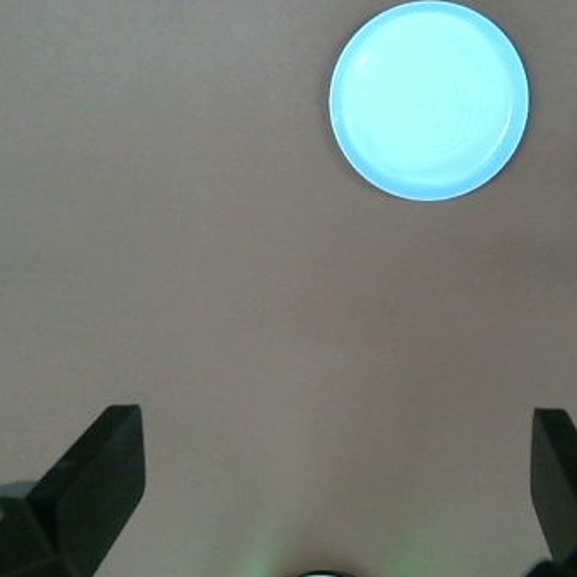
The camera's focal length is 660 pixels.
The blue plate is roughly 18 centimetres across.
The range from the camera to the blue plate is 63 centimetres.
